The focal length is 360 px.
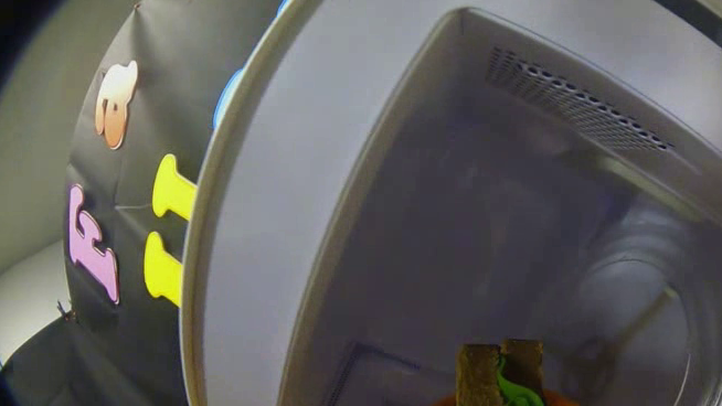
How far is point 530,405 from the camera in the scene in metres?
0.086

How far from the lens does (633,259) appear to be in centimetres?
20.4

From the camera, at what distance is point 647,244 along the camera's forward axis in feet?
0.641

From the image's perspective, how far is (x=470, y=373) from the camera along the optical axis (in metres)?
0.105

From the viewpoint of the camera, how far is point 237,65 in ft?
1.866

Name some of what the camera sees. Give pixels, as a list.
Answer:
- round glass turntable (656, 326)
- microwave (303, 118)
- vent grille (579, 100)
